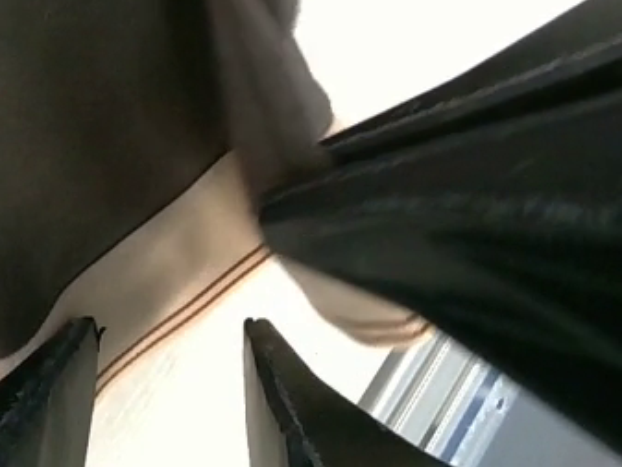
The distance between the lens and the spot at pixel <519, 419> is 34.3 cm.
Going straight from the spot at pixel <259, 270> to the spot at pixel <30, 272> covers 7.0 cm.
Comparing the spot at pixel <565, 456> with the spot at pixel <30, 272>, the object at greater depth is the spot at pixel <565, 456>.
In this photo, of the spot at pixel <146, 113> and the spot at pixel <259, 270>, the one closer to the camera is the spot at pixel <146, 113>.
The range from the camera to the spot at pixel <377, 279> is 11.4 cm.
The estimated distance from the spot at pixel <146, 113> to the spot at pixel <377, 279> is 5.8 cm.
